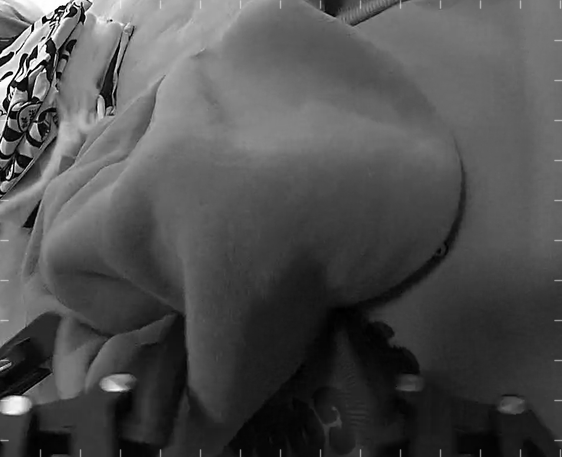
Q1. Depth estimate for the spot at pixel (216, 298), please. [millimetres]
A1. 92 millimeters

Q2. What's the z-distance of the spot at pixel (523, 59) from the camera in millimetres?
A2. 113 millimeters

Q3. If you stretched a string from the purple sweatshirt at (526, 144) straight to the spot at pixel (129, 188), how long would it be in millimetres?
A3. 135 millimeters

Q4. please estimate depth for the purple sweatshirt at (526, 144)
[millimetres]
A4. 106 millimeters

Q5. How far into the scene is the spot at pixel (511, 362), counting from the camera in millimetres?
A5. 89 millimeters

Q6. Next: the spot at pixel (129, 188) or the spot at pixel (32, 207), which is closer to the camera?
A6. the spot at pixel (129, 188)

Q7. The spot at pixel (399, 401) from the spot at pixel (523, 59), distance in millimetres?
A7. 137 millimeters

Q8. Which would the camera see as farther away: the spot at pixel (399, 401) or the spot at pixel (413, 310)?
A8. the spot at pixel (413, 310)

